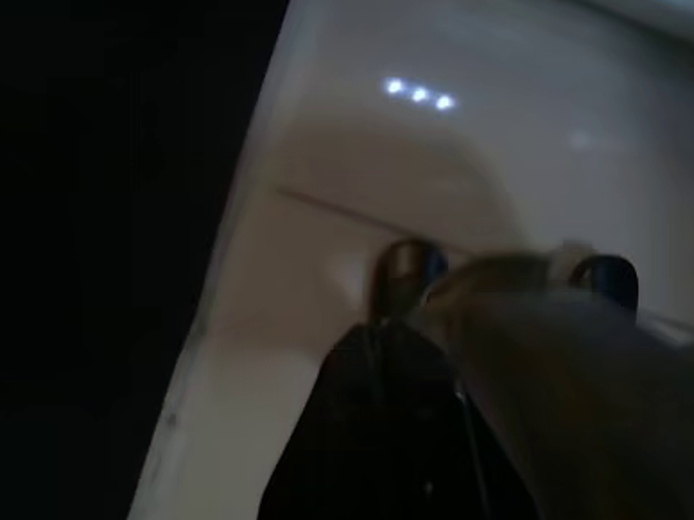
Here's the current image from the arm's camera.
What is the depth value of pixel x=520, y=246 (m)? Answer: 0.620 metres
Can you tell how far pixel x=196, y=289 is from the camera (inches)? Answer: 21.8 inches
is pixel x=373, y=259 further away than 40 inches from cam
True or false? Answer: false
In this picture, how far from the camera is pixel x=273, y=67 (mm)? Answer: 561 millimetres
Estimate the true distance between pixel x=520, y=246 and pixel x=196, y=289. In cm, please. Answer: 27.2 centimetres
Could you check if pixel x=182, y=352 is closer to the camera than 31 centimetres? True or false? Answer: false
